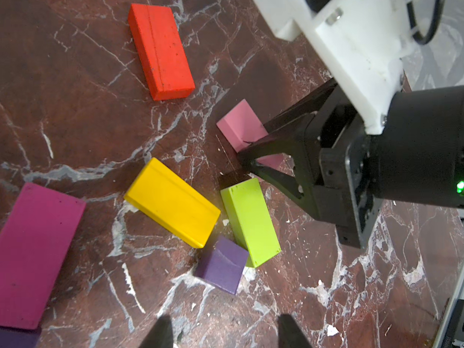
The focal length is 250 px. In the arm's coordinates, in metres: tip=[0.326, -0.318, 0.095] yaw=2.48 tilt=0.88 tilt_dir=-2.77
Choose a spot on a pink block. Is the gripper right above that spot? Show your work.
Pink block: pixel (7, 299)
Going straight down, the gripper lands at: (157, 298)
Gap right in the image ~ -0.074 m
Gap up in the image ~ 0.007 m
Image right, in the arm's axes = (cos(yaw), sin(yaw)) = (cos(2.48), sin(2.48)) = (-0.789, 0.614)
Image up, in the arm's axes = (-sin(yaw), cos(yaw)) = (-0.614, -0.789)
Move = gap right * image right + gap up * image up = -0.074 * (-0.789, 0.614) + 0.007 * (-0.614, -0.789) = (0.054, -0.051) m
New position = tip + move = (0.326, -0.318) + (0.054, -0.051) = (0.380, -0.369) m
Distance to move = sqrt(0.054**2 + (-0.051)**2) = 0.074 m
Lined up (within 0.02 m)? 0.074 >= 0.02, so no
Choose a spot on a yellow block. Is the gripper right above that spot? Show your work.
Yellow block: pixel (158, 194)
Going straight down, the gripper lands at: (157, 298)
Gap right in the image ~ -0.007 m
Gap up in the image ~ 0.060 m
Image right, in the arm's axes = (cos(yaw), sin(yaw)) = (cos(2.48), sin(2.48)) = (-0.789, 0.614)
Image up, in the arm's axes = (-sin(yaw), cos(yaw)) = (-0.614, -0.789)
Move = gap right * image right + gap up * image up = -0.007 * (-0.789, 0.614) + 0.060 * (-0.614, -0.789) = (-0.031, -0.052) m
New position = tip + move = (0.326, -0.318) + (-0.031, -0.052) = (0.295, -0.370) m
Distance to move = sqrt((-0.031)**2 + (-0.052)**2) = 0.061 m
Lined up (within 0.02 m)? 0.061 >= 0.02, so no
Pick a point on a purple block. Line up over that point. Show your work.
Purple block: pixel (221, 266)
Going straight down, the gripper lands at: (157, 298)
Gap right in the image ~ 0.039 m
Gap up in the image ~ 0.018 m
Image right, in the arm's axes = (cos(yaw), sin(yaw)) = (cos(2.48), sin(2.48)) = (-0.789, 0.614)
Image up, in the arm's axes = (-sin(yaw), cos(yaw)) = (-0.614, -0.789)
Move = gap right * image right + gap up * image up = 0.039 * (-0.789, 0.614) + 0.018 * (-0.614, -0.789) = (-0.042, 0.010) m
New position = tip + move = (0.326, -0.318) + (-0.042, 0.010) = (0.284, -0.308) m
Distance to move = sqrt((-0.042)**2 + 0.010**2) = 0.043 m
Lined up to begin with (within 0.02 m)? 0.043 >= 0.02, so no
